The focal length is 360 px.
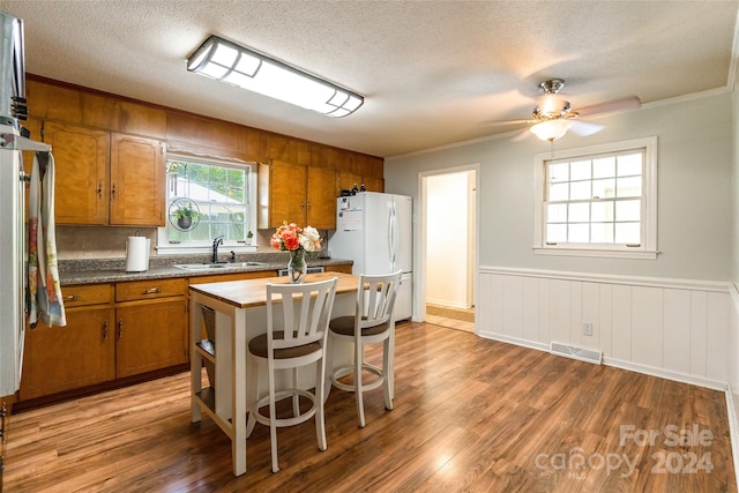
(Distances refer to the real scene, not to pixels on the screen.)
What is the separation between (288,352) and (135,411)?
1.43 meters

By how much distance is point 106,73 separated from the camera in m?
2.62

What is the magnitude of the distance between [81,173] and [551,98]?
3854mm

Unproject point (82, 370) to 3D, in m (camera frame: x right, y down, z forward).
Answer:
(-2.16, 0.93, 2.68)

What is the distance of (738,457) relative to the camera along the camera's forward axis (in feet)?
6.23

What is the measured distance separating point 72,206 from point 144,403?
164cm

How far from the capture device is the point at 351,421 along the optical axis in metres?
2.36

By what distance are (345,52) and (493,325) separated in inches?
133

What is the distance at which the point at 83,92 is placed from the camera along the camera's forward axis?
2.87 metres

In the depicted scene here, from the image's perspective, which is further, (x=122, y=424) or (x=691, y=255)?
(x=691, y=255)

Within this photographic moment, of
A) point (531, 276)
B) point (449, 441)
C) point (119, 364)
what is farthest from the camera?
point (531, 276)

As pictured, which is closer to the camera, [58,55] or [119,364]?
[58,55]

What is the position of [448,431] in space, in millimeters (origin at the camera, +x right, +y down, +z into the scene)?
(502, 1174, 2262)

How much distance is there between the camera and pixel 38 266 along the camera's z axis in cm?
140

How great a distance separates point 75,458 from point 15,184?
70.0 inches

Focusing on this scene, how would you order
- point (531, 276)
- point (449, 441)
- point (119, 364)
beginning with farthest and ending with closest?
point (531, 276), point (119, 364), point (449, 441)

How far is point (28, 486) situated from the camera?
1754mm

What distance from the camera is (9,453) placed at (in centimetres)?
201

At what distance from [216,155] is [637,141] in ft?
13.3

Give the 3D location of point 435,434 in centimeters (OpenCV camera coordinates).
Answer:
(41, 118, 222)

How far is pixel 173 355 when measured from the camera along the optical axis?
3113 millimetres

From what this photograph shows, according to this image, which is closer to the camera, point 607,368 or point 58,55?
point 58,55

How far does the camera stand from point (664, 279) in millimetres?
3115
